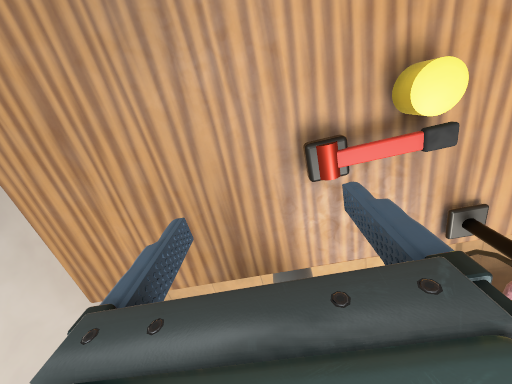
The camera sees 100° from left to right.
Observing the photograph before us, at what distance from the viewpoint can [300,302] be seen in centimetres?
5.5

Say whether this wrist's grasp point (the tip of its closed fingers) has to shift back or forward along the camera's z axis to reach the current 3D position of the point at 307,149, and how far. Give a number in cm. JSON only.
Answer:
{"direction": "forward", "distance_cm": 20.2}

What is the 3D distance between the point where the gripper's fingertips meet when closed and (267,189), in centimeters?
28.1

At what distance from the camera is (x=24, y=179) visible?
440mm

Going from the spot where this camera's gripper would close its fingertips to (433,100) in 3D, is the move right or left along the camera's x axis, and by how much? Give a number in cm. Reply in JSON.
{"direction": "right", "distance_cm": 24.6}

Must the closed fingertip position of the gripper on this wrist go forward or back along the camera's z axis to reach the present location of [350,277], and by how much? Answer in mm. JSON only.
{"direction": "back", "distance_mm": 93}

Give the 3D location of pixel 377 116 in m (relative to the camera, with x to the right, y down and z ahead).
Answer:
(0.210, -0.130, 0.370)

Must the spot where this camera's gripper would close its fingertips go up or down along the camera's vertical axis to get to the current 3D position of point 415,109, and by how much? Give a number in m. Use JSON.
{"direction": "up", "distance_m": 0.136}

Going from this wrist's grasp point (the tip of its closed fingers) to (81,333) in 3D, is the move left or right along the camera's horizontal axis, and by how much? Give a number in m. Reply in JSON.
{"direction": "left", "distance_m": 0.057}

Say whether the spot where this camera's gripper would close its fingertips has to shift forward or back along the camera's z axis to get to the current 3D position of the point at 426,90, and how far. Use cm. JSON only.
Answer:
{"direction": "forward", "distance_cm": 14.7}

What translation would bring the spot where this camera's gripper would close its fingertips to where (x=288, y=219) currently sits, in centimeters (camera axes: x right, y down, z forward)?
(6.5, 4.4, 30.6)

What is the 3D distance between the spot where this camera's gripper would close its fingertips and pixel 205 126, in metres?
0.286

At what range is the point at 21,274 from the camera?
45.91 inches

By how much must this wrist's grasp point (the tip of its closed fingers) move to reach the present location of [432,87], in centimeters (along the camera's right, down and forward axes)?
(24.0, -16.0, 14.5)

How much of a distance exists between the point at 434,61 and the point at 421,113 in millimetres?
66

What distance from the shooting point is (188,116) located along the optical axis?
1.246 feet

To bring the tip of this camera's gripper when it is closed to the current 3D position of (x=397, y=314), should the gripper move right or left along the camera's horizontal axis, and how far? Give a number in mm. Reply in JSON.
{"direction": "right", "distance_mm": 26}

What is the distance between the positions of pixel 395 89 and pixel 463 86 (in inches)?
3.17

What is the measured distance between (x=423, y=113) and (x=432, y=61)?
66 millimetres

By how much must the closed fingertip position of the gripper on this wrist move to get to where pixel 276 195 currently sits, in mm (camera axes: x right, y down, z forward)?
(37, -8, 284)
